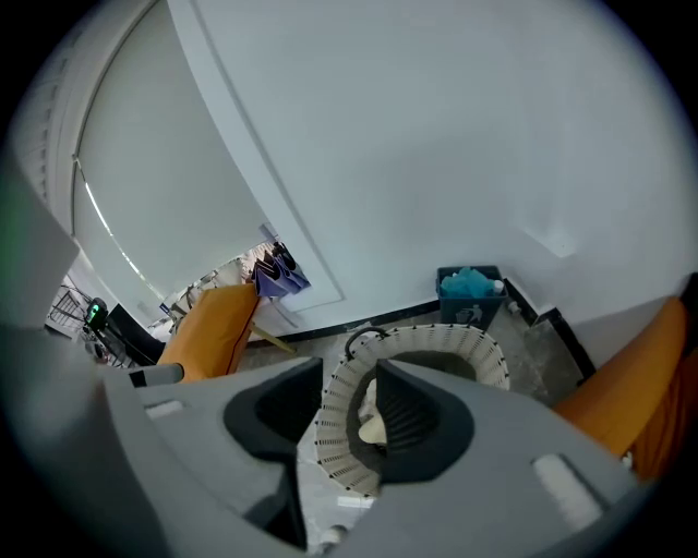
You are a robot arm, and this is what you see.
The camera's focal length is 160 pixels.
| camera-to-pixel column 213, row 350 distance | 392 mm. |
| pixel column 356, row 259 camera range | 639 mm. |
| point-to-point distance pixel column 263, row 174–pixel column 252, row 197 | 224 mm. |
| range to pixel column 252, row 197 | 585 mm. |
| depth of pixel column 308, row 267 | 635 mm. |
